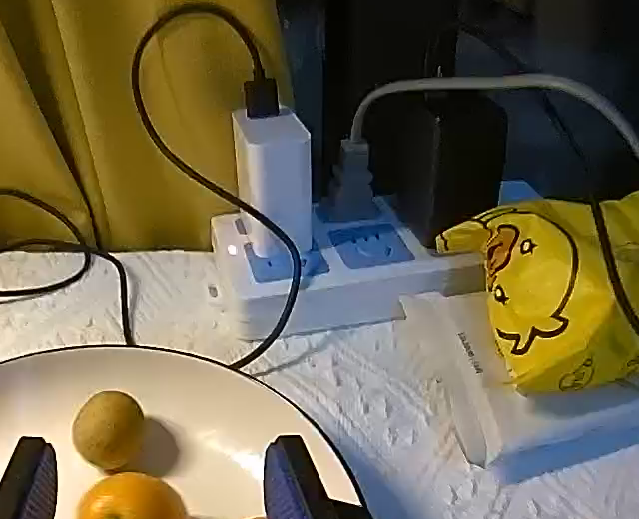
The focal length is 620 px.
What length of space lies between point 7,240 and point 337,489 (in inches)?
10.22

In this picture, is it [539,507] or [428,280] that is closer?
[539,507]

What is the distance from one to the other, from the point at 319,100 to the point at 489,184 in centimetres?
13.2

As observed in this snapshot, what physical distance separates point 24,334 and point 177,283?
8.1 cm

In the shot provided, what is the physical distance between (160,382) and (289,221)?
95mm

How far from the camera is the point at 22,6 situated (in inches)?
9.68

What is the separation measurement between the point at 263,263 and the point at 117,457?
11.2cm

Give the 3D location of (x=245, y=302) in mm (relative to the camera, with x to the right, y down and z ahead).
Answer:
(-32, 18, 261)

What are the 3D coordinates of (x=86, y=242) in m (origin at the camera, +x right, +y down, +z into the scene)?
(-0.130, -0.011, 0.328)

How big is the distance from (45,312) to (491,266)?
0.685ft

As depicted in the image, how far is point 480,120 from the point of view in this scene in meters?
0.255

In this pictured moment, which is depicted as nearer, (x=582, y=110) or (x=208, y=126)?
(x=208, y=126)

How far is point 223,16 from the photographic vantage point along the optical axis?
0.249 metres

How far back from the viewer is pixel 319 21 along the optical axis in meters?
0.338

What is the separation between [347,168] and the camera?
29.6 cm

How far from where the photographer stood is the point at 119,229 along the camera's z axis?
0.326 m

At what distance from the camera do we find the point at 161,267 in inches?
12.42

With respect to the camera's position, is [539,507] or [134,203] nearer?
[539,507]

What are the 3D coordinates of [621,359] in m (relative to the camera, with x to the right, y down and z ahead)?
(0.116, 0.035, 0.211)

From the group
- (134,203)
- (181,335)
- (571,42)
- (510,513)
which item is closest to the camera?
(510,513)

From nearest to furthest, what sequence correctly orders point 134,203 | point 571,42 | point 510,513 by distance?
1. point 510,513
2. point 134,203
3. point 571,42

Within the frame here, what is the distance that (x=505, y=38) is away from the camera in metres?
0.373

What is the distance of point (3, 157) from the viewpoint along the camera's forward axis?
0.969 ft
